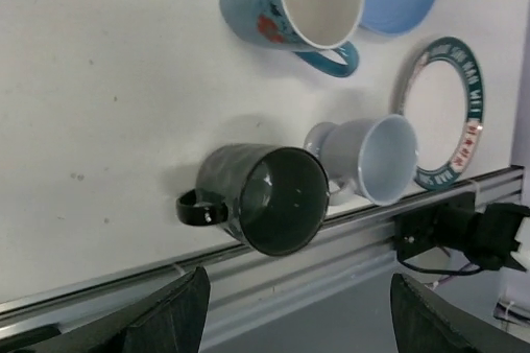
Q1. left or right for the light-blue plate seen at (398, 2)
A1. Right, no doubt.

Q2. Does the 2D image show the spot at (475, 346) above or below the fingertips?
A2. In the 2D image, the spot at (475, 346) is below the fingertips.

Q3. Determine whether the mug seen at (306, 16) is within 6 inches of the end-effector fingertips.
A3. No.

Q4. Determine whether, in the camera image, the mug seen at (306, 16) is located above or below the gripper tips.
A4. In the camera image, the mug seen at (306, 16) is above the gripper tips.

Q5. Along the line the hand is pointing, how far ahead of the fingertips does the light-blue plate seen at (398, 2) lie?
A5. 41.9 centimeters in the pointing direction.

